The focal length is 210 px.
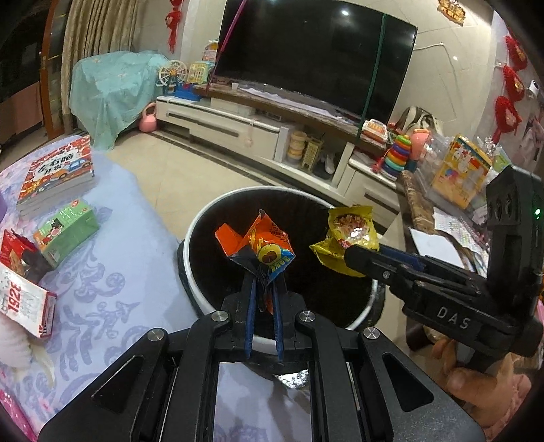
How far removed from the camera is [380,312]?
0.547ft

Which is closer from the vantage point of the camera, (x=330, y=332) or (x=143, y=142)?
(x=330, y=332)

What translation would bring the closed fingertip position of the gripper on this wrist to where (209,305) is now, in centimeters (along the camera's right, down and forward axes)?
(-3.8, 2.5, 1.3)

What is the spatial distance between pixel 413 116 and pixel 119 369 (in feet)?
4.480

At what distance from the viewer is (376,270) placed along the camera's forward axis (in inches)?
4.64

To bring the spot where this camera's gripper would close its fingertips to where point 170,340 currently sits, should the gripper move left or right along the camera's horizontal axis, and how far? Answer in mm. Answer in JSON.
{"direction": "left", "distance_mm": 34}

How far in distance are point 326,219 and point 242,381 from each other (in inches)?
8.35

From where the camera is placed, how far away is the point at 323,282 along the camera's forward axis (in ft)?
0.874

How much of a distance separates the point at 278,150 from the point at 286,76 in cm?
47.8

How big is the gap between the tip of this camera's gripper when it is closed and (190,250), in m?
0.083

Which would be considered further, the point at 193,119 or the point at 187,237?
the point at 193,119

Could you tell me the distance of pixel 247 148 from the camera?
120.5 centimetres

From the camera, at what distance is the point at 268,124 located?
108.6 centimetres

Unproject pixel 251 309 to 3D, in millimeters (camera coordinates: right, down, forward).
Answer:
(-4, 36, 82)

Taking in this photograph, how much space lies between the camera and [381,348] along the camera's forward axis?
2.14 inches

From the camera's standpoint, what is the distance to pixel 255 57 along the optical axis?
1012mm

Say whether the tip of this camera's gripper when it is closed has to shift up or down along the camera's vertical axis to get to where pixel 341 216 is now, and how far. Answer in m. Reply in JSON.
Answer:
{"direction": "up", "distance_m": 0.041}

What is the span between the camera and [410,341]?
0.242 metres

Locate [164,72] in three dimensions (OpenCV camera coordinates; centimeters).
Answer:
(-78.9, -123.0, 123.3)

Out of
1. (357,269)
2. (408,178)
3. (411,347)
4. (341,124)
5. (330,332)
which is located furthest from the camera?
(341,124)

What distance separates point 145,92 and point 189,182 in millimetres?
1007

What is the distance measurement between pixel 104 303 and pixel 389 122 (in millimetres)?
1313

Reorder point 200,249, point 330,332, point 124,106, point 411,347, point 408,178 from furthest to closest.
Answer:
point 124,106
point 408,178
point 411,347
point 200,249
point 330,332

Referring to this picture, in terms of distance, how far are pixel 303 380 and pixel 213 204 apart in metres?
0.200

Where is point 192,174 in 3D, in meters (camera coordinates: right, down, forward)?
(-0.409, -0.289, 1.167)

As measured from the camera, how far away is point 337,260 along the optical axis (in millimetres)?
159

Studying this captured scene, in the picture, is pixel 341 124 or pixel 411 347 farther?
pixel 341 124
